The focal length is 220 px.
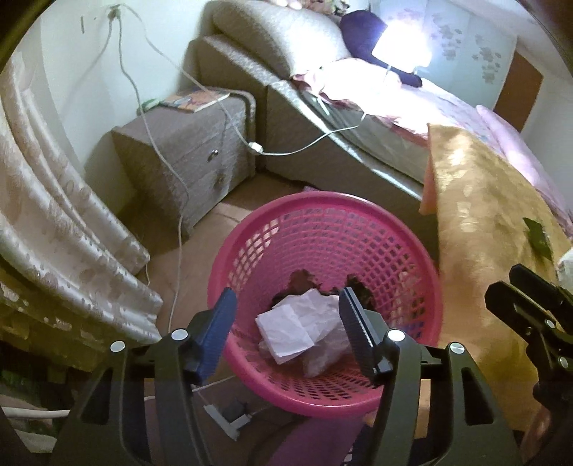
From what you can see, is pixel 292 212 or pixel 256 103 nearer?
pixel 292 212

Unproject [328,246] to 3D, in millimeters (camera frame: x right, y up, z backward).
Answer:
(52, -9, -268)

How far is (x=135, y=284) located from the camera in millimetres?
492

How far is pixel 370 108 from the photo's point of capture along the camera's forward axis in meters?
0.668

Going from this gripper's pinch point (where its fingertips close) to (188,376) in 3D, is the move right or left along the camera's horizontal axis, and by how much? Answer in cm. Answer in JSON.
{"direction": "left", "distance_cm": 3.4}

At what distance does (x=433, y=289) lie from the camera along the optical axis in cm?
17.3

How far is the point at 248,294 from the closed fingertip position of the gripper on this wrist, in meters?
0.111

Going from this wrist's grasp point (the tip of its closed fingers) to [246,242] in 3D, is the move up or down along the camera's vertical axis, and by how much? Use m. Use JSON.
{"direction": "up", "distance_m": 0.031}

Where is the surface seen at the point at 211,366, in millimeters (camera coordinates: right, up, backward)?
(-30, -51, -74)

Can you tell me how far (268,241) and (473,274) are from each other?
0.203 metres

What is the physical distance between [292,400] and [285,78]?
962 mm

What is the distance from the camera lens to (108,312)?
0.356 meters

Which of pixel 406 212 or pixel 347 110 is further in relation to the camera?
pixel 406 212

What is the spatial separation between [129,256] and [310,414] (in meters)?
0.734

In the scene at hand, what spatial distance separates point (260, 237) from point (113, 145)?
83.6 centimetres

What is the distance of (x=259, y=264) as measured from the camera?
0.233 metres

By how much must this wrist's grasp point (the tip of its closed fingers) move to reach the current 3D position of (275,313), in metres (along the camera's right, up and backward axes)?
(-0.012, -0.050, -0.113)

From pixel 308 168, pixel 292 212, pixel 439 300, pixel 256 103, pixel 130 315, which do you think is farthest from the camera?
pixel 308 168

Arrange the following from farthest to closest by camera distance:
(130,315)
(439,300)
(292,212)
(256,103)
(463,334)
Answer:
(256,103) > (130,315) > (292,212) > (439,300) > (463,334)

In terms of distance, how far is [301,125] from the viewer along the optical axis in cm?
74.9

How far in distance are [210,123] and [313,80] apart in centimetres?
44.1

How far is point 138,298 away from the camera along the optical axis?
0.513m

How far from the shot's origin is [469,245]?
0.520ft

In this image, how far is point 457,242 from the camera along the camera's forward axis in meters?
0.176

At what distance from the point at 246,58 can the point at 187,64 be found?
280 millimetres

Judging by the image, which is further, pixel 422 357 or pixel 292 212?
pixel 292 212

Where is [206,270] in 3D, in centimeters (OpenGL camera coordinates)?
(-28.6, -11.4, -75.5)
